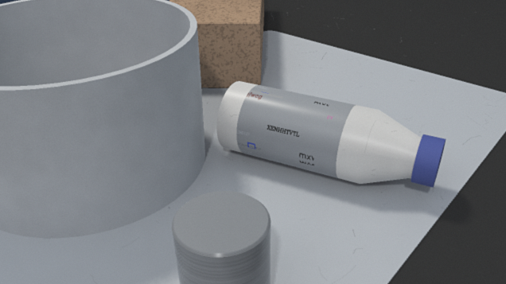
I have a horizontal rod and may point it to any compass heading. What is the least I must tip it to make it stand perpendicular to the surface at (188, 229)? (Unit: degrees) 90
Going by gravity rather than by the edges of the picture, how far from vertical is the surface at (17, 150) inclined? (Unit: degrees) 1
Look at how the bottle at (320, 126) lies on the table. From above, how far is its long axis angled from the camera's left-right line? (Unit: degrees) 27
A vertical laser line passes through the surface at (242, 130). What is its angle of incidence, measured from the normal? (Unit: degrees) 79
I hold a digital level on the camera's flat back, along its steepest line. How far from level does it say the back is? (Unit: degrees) 58
